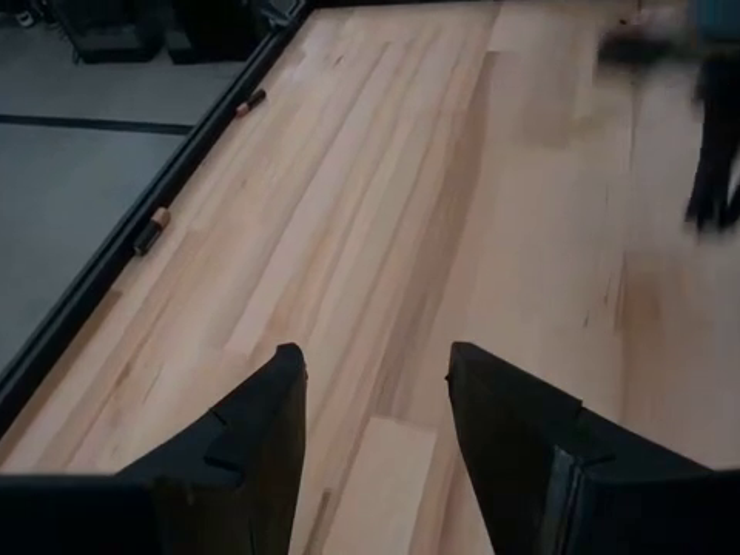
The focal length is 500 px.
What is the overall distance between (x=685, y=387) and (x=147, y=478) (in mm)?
330

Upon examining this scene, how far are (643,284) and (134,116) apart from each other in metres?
2.38

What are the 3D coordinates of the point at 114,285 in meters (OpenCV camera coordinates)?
(-0.220, 0.007, 0.411)

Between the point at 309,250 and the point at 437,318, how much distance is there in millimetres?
121

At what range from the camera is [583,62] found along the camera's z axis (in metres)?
0.51

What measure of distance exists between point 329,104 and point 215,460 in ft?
1.69

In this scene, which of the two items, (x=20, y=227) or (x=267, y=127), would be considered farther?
(x=20, y=227)

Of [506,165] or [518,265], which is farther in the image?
[506,165]

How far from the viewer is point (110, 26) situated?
248.2 cm

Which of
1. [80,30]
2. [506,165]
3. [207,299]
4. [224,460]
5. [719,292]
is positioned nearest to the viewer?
[224,460]

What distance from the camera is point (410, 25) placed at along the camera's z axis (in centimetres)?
60.7

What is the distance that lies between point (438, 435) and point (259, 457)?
0.818 feet

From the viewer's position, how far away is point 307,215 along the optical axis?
431 mm

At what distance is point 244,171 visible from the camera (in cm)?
48.1

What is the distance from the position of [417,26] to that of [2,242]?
191.1 centimetres

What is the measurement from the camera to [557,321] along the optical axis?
1.097 ft

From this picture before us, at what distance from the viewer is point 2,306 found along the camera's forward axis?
159.3 cm

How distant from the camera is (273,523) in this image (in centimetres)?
7.2

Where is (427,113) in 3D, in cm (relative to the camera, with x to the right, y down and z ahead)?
(5.5, -16.0, 49.3)

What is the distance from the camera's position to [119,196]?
6.126ft

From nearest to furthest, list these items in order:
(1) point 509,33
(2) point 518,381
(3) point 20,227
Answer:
(2) point 518,381 → (1) point 509,33 → (3) point 20,227

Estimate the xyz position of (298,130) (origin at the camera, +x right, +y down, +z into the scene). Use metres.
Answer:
(-0.074, -0.151, 0.509)
